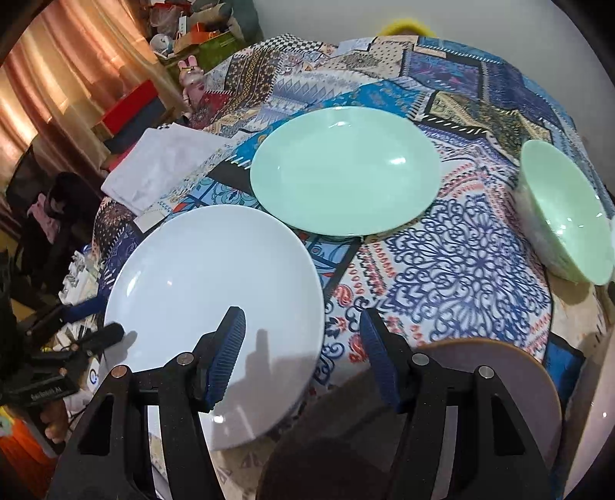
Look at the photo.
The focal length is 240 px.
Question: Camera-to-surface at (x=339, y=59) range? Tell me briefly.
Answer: The camera is 17.6 inches from the surface at (x=339, y=59).

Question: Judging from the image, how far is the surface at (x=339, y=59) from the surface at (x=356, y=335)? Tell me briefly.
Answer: It comes to 25.0 inches.

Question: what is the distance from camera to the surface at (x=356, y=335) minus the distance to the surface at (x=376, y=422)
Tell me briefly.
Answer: 1.6 inches farther.

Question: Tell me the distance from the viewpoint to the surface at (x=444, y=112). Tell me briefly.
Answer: Estimated at 8.8 inches.

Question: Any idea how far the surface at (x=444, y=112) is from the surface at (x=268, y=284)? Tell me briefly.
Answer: About 11.6 inches apart.

